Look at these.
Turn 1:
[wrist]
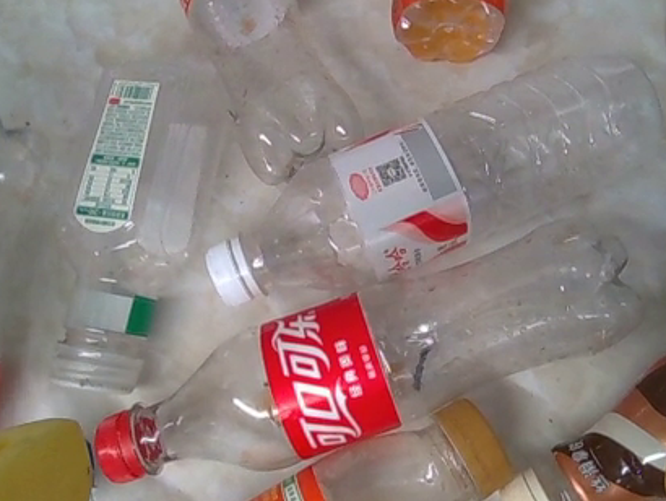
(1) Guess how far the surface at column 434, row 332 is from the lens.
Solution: 0.276 m.
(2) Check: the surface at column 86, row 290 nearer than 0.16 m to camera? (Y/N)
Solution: N.
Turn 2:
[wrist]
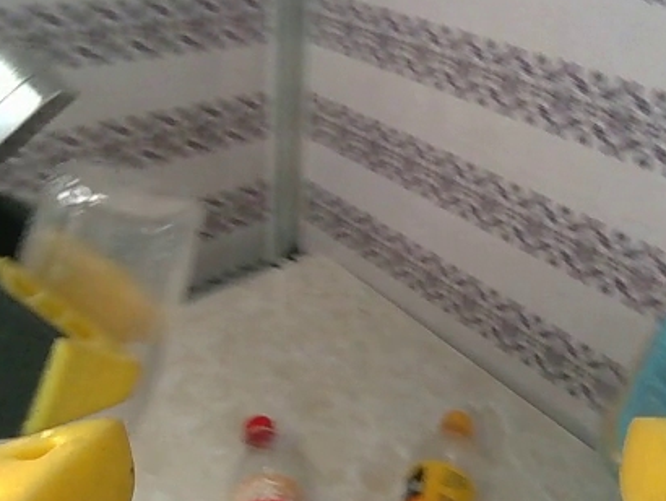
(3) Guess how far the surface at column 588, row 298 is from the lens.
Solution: 0.621 m.
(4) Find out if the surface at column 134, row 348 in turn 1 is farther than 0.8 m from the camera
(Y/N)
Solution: N.
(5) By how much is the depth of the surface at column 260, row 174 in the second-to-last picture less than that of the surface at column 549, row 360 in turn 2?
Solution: 0.353 m.
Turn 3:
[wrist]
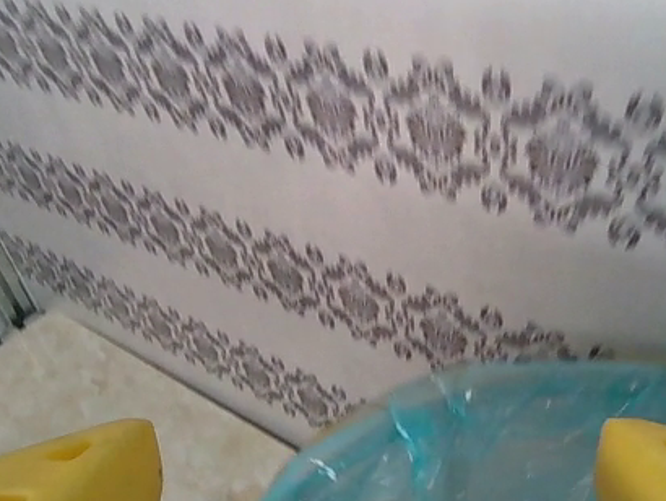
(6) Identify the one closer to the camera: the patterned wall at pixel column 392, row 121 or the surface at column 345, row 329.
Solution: The patterned wall at pixel column 392, row 121.
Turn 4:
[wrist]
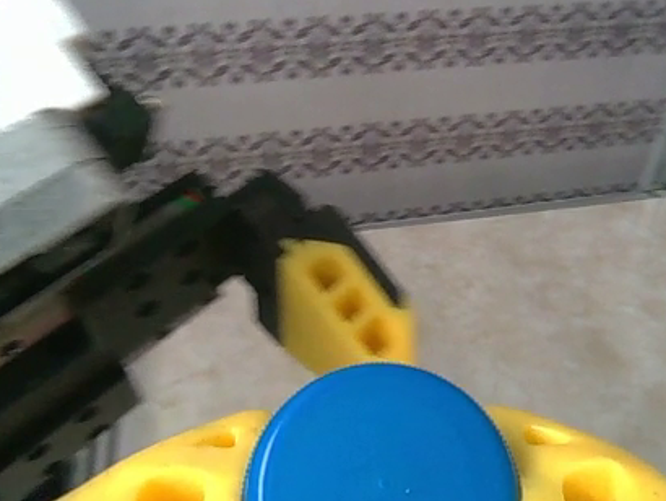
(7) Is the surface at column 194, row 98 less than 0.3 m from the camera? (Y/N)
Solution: N.
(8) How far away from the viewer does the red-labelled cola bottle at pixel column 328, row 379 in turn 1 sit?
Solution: 0.262 m.
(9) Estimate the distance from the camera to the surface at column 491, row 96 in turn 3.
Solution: 0.264 m.
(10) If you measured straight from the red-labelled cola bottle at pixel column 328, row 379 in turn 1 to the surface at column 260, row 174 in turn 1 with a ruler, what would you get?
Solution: 0.119 m.
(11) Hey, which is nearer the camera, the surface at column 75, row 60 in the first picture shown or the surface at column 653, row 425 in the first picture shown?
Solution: The surface at column 653, row 425 in the first picture shown.
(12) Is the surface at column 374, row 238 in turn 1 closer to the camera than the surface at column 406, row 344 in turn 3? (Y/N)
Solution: Y.
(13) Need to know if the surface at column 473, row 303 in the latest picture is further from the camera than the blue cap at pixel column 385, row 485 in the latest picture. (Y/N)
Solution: Y.
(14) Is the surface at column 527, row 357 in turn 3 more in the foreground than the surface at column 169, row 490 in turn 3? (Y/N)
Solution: Y.
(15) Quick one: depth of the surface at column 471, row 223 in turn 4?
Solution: 0.761 m.
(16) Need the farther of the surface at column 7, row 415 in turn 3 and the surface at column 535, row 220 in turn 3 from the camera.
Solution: The surface at column 7, row 415 in turn 3.
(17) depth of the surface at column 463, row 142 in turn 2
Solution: 0.682 m.
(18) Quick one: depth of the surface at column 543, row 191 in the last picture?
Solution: 0.858 m.
